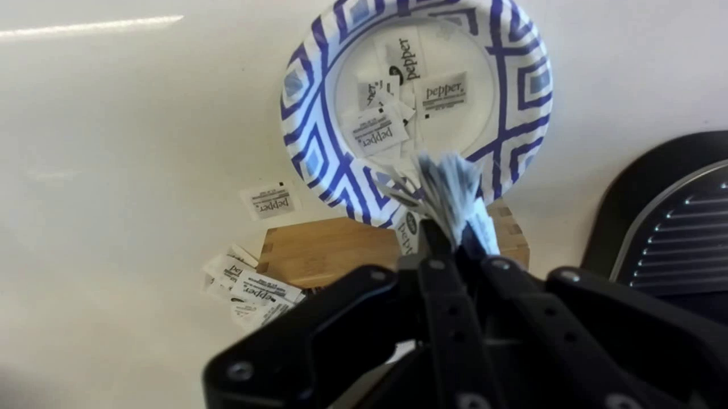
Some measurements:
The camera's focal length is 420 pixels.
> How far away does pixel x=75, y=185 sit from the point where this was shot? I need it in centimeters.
28.6 cm
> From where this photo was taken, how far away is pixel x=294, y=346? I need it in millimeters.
92 mm
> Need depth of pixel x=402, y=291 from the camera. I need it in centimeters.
12.3 cm
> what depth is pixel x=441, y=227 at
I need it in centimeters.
15.9 cm
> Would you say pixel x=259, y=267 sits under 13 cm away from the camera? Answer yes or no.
No
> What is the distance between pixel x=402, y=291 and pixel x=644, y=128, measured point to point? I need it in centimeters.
24.6 cm
